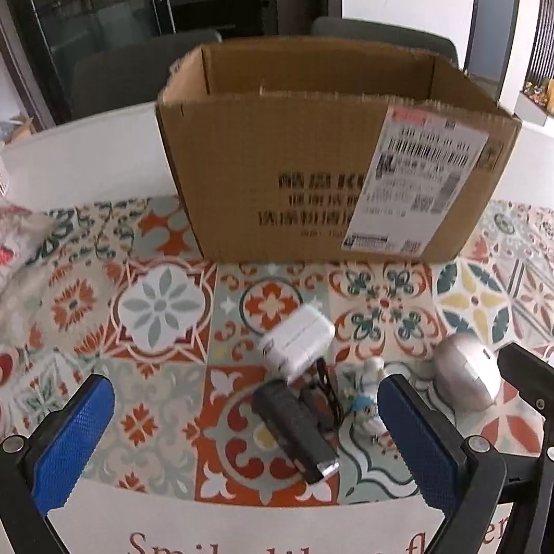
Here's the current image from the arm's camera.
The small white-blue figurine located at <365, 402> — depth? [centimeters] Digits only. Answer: 17.9
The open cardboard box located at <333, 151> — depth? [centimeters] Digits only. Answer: 17.2
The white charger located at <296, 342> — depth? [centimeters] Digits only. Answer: 18.6
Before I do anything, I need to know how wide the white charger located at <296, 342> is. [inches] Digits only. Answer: 1.3
